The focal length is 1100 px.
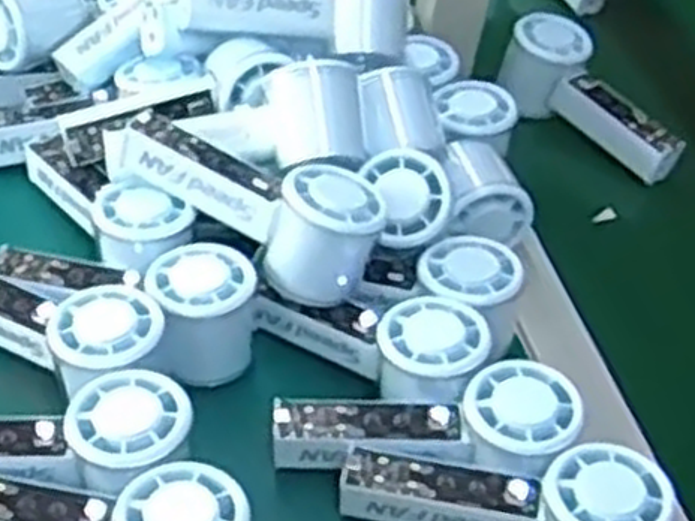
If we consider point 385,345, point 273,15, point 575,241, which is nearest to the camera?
point 385,345

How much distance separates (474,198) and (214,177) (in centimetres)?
16.7

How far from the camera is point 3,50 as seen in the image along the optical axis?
0.724 m

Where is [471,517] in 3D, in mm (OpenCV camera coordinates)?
(59, 122, 523)

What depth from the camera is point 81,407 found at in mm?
505

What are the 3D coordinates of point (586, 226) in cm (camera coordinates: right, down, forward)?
(17.4, -2.4, 82.1)

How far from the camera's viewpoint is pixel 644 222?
2.663 feet

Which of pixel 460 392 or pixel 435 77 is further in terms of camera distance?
pixel 435 77

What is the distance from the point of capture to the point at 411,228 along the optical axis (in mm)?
621

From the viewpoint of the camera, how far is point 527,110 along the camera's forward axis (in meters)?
0.850

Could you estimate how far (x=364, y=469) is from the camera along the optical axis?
1.753 feet

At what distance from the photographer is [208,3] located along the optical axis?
69.9 cm

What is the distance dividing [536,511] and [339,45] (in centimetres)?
34.2

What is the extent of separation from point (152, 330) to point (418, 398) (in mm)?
139

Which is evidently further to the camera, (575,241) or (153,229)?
(575,241)

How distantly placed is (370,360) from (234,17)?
0.247 m

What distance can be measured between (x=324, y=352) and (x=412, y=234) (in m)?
0.082

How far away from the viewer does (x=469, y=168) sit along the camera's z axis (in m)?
0.693

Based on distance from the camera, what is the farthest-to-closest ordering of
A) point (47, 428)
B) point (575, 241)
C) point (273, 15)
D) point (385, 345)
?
point (575, 241) > point (273, 15) > point (385, 345) > point (47, 428)

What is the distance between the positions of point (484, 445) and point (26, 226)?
343 mm

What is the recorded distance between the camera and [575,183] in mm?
832

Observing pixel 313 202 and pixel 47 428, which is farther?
pixel 313 202

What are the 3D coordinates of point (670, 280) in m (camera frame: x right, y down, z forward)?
(0.230, 0.015, 0.807)
